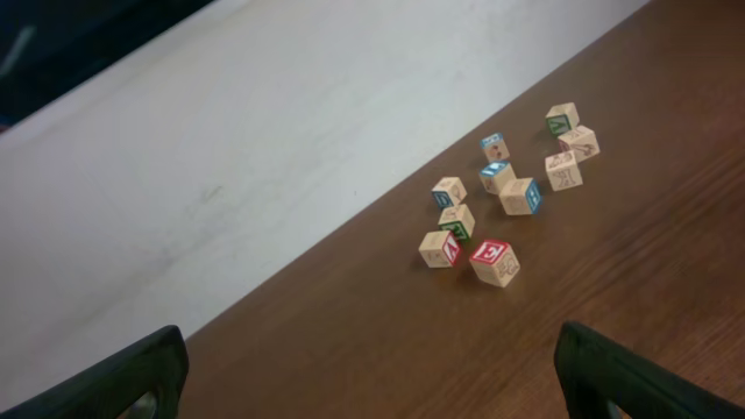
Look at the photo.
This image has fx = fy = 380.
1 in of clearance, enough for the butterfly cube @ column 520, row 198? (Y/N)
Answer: N
